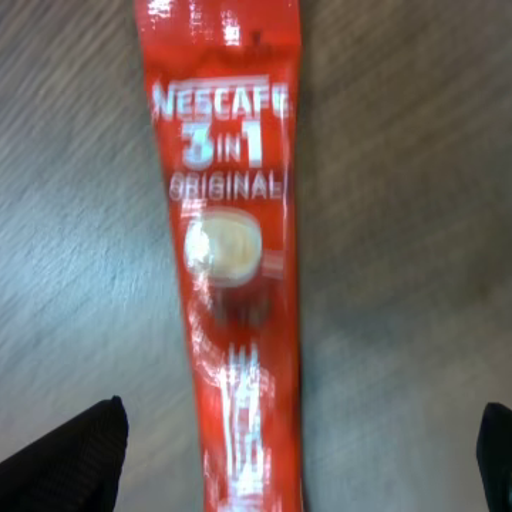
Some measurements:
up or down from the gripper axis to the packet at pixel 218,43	up
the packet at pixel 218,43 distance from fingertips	79 millimeters
